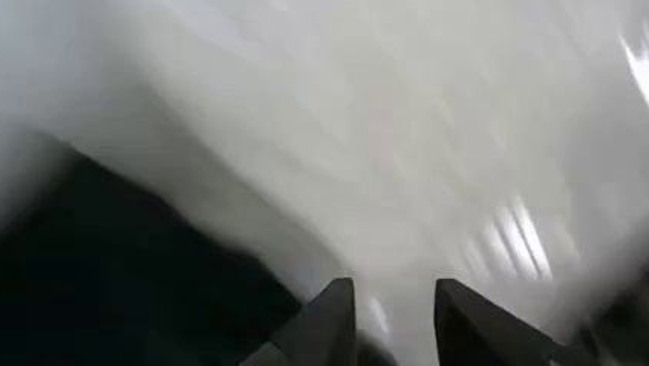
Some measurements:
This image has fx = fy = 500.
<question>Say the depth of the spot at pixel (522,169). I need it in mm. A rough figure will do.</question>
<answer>It's 333 mm away.</answer>
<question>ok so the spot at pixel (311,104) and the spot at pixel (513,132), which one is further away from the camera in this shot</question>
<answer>The spot at pixel (513,132) is the farther one.</answer>
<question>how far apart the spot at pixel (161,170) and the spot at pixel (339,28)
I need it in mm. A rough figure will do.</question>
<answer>Straight line: 102 mm.</answer>
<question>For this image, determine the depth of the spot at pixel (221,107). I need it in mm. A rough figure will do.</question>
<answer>I'd say 219 mm.</answer>
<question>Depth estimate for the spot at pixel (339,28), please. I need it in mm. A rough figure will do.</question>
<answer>It's 232 mm away.</answer>
